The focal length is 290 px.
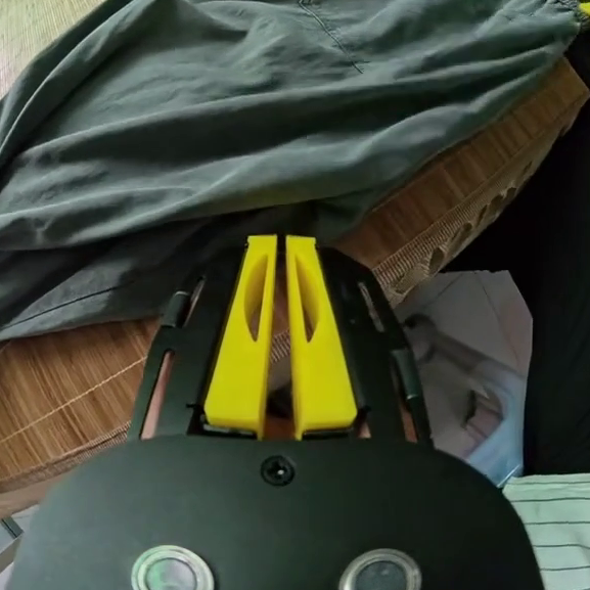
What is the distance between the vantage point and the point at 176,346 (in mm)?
77

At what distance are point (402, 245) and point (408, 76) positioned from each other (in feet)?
0.449

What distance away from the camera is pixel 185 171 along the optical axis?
18.2 centimetres

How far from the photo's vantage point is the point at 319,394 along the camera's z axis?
72 mm

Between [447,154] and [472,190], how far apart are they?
0.124 feet

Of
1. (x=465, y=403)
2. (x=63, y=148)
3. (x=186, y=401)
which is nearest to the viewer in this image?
(x=186, y=401)

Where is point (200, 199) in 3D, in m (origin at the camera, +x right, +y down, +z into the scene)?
(-0.059, -0.058, 0.166)

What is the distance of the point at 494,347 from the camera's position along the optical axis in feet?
2.881

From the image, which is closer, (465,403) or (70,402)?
(70,402)

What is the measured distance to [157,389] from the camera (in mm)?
69

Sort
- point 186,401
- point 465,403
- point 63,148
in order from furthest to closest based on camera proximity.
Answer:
1. point 465,403
2. point 63,148
3. point 186,401

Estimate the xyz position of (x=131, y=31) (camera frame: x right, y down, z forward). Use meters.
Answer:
(-0.138, -0.217, 0.149)

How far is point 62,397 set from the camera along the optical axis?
0.617 feet

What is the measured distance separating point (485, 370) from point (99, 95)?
0.716 meters

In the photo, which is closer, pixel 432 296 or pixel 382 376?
pixel 382 376

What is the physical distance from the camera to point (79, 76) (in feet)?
0.514

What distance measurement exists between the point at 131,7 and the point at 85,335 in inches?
11.18

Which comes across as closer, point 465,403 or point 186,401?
point 186,401

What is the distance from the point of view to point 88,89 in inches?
6.63

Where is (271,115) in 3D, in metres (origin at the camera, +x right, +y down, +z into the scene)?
(-0.015, -0.119, 0.167)

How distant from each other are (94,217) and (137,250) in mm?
42

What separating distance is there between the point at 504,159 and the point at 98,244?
0.358 metres

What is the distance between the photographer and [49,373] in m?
0.187
